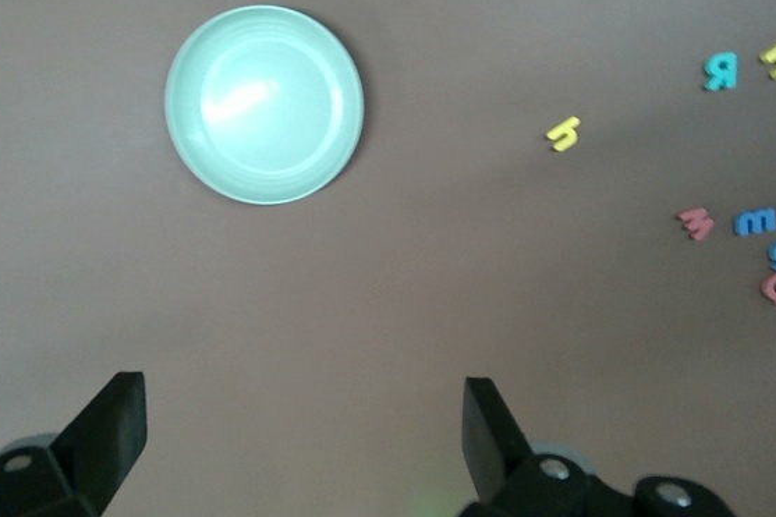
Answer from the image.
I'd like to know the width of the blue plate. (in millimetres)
Something like 202 millimetres.
